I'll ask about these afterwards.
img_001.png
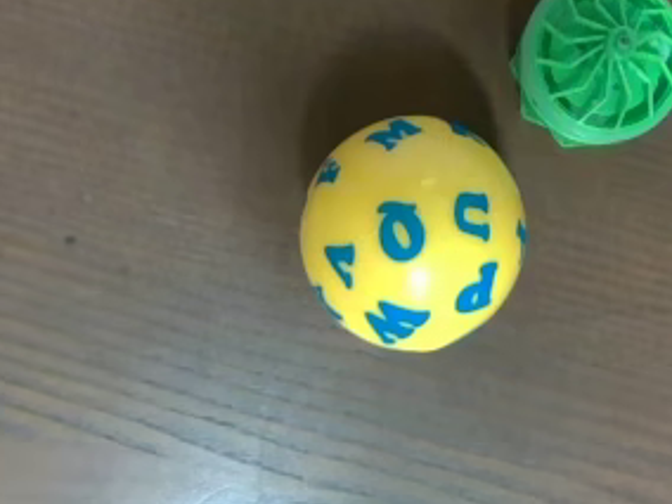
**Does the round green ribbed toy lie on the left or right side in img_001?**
right

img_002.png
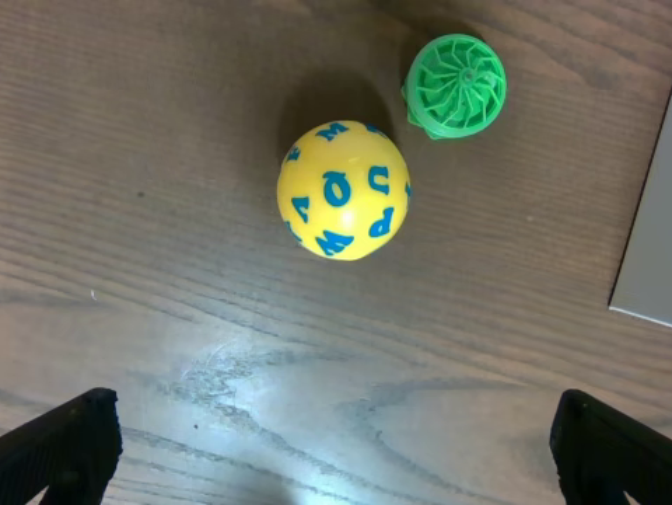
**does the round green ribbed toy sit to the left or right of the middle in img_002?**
right

